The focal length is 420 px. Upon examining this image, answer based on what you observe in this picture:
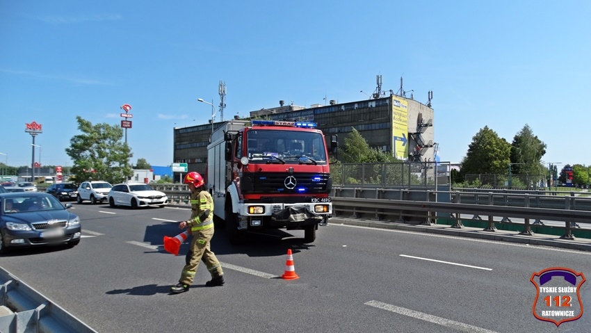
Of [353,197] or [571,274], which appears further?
[353,197]

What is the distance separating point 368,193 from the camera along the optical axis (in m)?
18.1

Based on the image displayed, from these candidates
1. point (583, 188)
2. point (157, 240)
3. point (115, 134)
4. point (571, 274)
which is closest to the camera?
point (571, 274)

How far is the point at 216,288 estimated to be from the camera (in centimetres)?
679

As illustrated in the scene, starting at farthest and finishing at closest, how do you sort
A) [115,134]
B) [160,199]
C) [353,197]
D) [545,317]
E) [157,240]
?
1. [115,134]
2. [160,199]
3. [353,197]
4. [157,240]
5. [545,317]

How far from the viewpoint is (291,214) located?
9.57 metres

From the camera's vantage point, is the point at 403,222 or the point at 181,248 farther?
the point at 403,222

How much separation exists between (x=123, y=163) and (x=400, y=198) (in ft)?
125

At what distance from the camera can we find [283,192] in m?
9.82

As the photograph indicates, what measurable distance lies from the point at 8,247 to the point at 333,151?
818cm

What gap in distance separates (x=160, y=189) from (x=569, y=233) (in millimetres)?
28180

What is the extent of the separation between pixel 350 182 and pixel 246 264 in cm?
1245

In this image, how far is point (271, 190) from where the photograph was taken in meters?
9.75

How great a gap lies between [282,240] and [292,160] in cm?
276

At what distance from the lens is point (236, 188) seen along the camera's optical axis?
10.1m

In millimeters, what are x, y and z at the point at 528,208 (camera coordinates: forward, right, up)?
(11477, 6327, -1154)

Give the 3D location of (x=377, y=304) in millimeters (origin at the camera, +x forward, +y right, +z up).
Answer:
(5852, 1133, -1910)

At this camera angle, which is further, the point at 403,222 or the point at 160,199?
the point at 160,199

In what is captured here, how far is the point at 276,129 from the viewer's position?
1047 cm

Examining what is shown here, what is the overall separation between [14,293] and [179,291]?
2.27m

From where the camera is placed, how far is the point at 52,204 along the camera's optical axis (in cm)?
1147

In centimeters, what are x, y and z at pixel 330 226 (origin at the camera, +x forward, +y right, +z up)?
(1515, 126, -215)

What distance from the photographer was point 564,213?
10844mm
